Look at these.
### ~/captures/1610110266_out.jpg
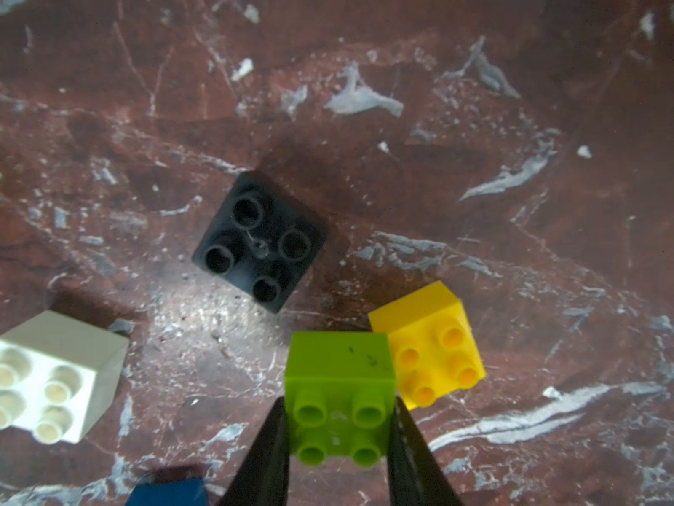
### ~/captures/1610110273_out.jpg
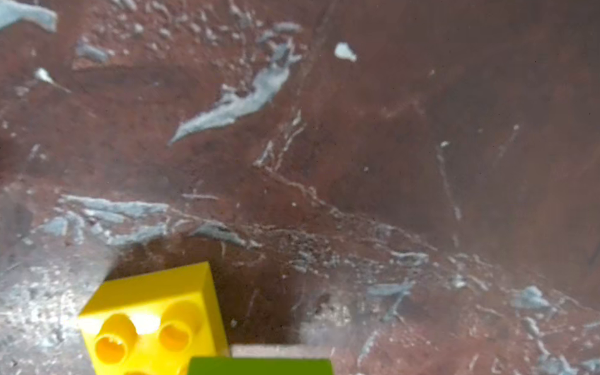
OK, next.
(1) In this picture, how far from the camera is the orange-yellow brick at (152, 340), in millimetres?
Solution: 100 mm
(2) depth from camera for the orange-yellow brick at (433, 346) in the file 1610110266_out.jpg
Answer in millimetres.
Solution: 101 mm
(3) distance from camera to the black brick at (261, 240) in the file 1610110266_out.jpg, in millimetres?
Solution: 88 mm
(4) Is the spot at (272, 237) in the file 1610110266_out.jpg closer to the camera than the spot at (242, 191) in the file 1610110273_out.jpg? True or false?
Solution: True
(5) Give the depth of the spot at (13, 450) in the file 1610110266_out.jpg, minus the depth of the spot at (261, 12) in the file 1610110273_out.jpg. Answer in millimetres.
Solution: 20 mm
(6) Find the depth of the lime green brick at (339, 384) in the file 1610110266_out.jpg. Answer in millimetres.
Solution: 79 mm
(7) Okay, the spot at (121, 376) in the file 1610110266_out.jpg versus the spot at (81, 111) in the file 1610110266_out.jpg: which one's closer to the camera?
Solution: The spot at (81, 111) in the file 1610110266_out.jpg
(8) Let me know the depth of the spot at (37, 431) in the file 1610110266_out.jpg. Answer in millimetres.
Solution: 98 mm
